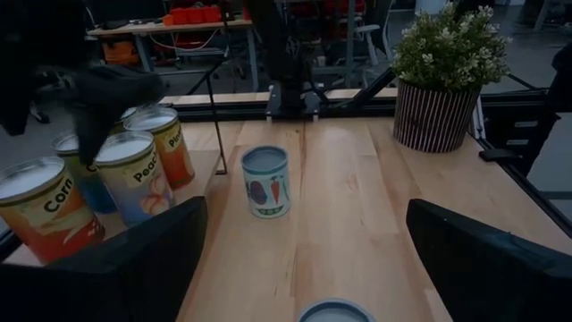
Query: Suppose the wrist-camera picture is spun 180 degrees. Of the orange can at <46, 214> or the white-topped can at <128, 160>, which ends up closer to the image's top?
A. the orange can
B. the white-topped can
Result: A
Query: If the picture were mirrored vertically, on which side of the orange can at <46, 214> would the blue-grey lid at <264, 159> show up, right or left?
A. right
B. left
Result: A
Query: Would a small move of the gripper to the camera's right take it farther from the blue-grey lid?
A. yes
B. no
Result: A
